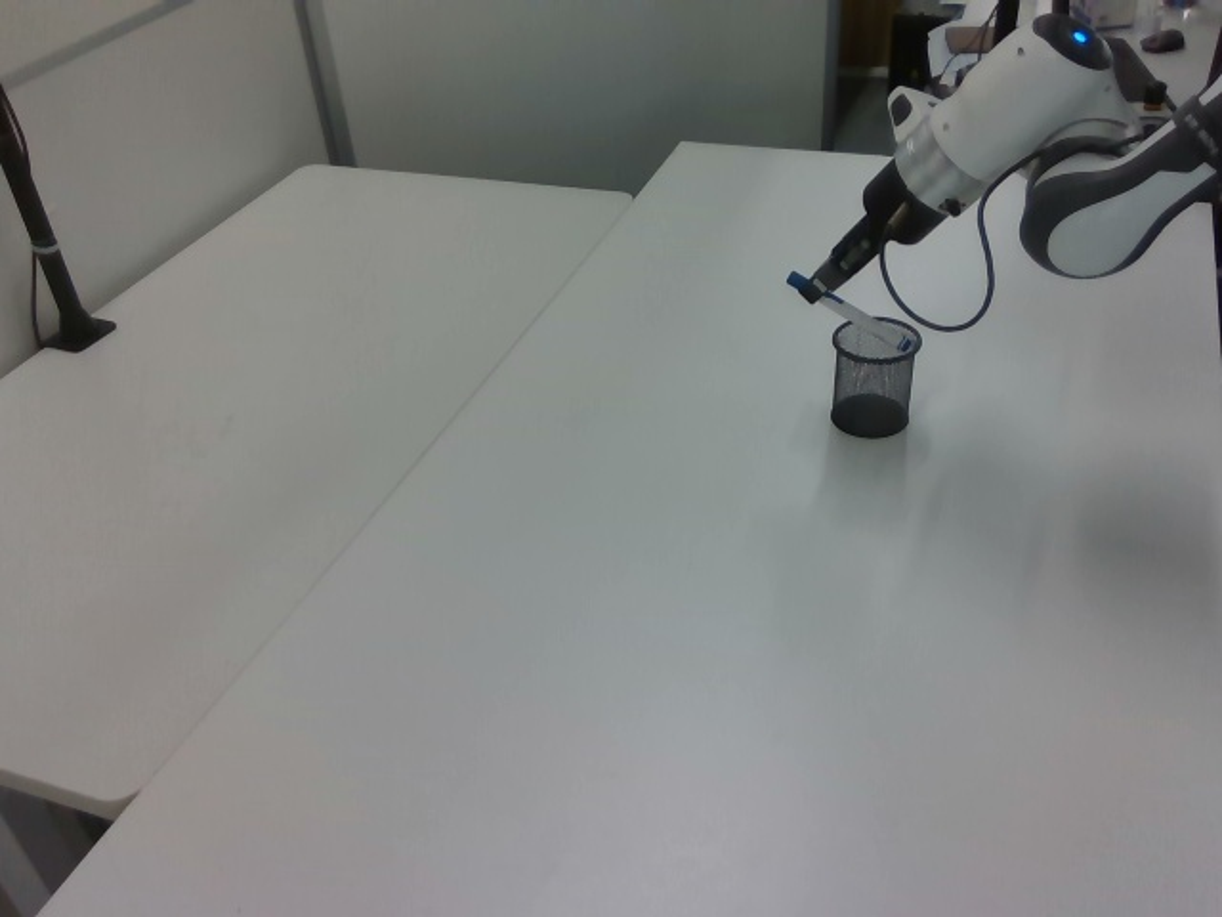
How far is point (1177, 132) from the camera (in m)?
0.88
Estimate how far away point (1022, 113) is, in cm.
95.6
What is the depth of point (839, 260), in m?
1.10
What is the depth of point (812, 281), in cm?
118.9
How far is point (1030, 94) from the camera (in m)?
0.94
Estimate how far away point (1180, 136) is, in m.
0.88
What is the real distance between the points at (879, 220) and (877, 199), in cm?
1.9
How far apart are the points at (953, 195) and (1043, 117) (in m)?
0.10
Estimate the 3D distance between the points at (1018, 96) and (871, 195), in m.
0.17
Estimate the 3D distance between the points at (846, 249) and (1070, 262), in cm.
23.3
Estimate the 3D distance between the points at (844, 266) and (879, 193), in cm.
7.3
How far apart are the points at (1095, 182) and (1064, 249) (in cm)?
5.6
